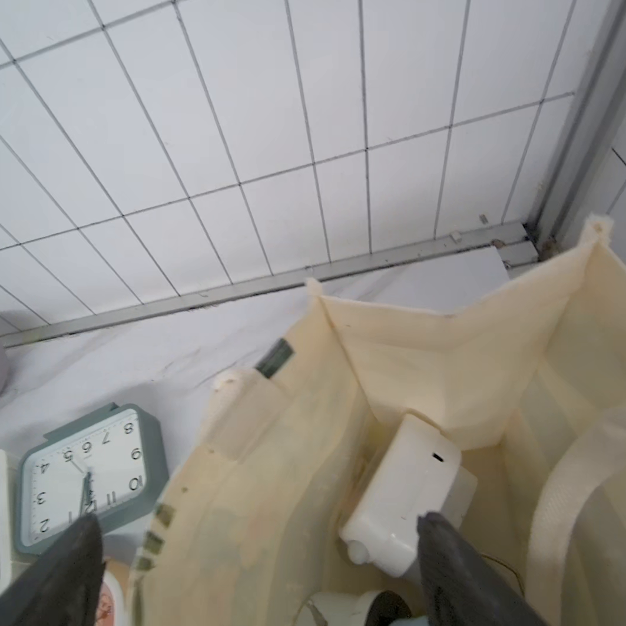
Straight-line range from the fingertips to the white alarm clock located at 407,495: 6.7 in.
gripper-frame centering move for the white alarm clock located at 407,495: 3.3 in to the right; 4.2 in down.
